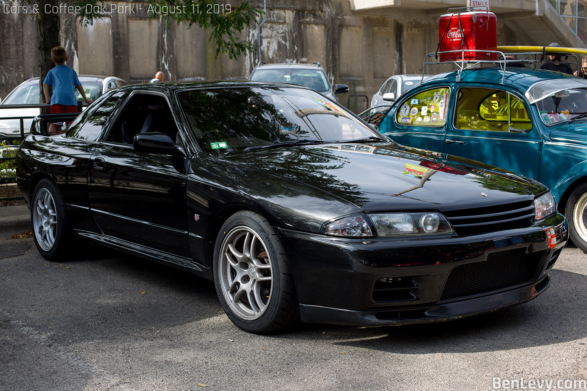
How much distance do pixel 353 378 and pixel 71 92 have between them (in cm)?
758

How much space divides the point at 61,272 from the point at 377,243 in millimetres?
3239

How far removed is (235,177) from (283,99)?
1.25m

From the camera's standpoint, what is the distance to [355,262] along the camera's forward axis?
3.24 meters

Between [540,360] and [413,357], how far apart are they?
639mm

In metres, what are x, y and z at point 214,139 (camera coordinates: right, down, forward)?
(-0.54, -0.38, 4.40)

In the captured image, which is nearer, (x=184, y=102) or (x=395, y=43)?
(x=184, y=102)

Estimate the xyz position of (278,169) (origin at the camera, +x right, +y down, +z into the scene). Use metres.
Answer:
(-0.09, -0.16, 3.90)

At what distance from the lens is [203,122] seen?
4.51 meters

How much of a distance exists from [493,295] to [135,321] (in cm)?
220

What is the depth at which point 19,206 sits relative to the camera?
7.90m

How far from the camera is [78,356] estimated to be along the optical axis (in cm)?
349

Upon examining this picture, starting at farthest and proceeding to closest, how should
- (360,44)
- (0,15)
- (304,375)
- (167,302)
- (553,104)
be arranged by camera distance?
(360,44)
(0,15)
(553,104)
(167,302)
(304,375)

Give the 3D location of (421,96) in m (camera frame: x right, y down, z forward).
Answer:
(1.45, -1.12, 7.28)

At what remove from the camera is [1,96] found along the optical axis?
762 inches

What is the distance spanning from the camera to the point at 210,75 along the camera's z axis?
2290cm

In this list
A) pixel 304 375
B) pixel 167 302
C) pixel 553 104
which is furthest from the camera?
pixel 553 104

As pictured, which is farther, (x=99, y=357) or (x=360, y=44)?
(x=360, y=44)

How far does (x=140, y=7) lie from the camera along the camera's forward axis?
70.5 ft

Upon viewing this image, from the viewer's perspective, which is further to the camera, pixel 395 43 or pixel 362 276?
pixel 395 43

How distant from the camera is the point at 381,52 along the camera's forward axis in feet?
88.8

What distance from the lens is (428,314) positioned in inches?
133

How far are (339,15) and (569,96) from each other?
20.3m
